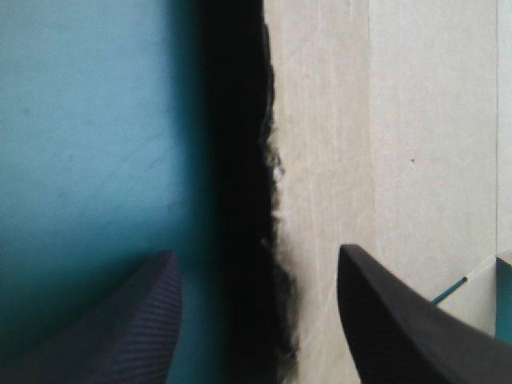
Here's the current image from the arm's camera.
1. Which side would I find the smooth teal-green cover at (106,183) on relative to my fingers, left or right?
left
